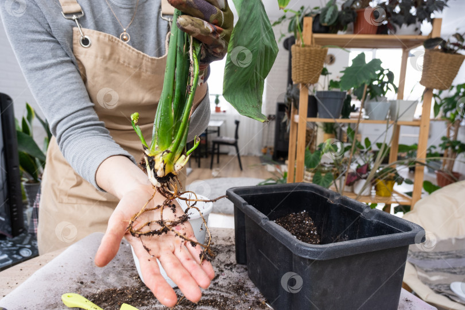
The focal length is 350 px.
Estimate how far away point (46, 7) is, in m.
0.556
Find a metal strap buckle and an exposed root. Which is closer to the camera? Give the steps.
Metal strap buckle: pixel (76, 19), depth ~ 58.7 cm
Exposed root: pixel (170, 225), depth ~ 44.1 cm
Compare the depths: 44.1 < 58.7
Closer: exposed root
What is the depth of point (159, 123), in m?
0.439
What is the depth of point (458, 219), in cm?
84.1
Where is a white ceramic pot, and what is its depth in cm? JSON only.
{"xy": [195, 226], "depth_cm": 51.9}
